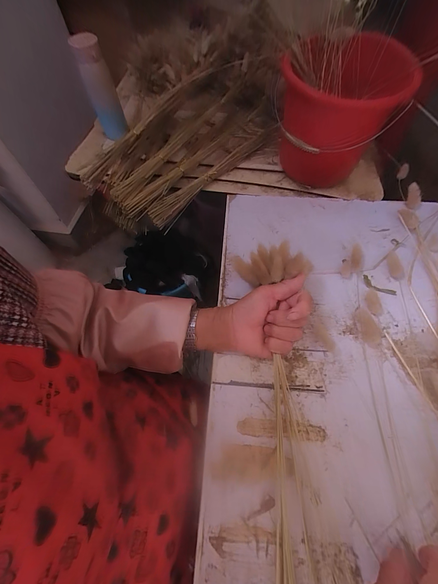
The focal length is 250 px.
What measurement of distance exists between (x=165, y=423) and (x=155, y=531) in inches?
3.83

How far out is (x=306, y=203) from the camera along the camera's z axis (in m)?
0.476

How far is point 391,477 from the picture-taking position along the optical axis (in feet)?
0.885

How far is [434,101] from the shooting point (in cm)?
53.4

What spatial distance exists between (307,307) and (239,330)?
85 millimetres

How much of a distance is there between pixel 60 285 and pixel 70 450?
182 millimetres

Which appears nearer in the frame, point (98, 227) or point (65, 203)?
point (65, 203)

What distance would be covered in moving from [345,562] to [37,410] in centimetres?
30.7

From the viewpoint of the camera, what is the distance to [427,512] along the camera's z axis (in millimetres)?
254

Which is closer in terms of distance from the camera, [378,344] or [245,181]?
[378,344]

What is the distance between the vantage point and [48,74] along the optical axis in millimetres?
581

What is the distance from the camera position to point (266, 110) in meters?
0.660

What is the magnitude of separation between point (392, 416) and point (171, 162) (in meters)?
0.640

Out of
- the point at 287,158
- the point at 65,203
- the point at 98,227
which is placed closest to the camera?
the point at 287,158

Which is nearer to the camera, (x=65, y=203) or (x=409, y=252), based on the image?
(x=409, y=252)

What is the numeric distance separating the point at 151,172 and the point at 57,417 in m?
0.486

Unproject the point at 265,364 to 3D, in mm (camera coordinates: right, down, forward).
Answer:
(61, 96, 330)

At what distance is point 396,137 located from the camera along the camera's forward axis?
593 millimetres

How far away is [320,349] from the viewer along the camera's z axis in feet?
1.112

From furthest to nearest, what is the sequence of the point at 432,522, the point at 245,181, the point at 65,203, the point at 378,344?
the point at 65,203, the point at 245,181, the point at 378,344, the point at 432,522

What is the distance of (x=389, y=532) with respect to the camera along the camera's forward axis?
0.808 ft

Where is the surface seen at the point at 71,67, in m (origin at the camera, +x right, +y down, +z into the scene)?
(-0.313, -0.476, 0.528)

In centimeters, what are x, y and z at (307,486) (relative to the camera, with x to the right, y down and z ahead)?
(9.4, 20.8, 26.7)
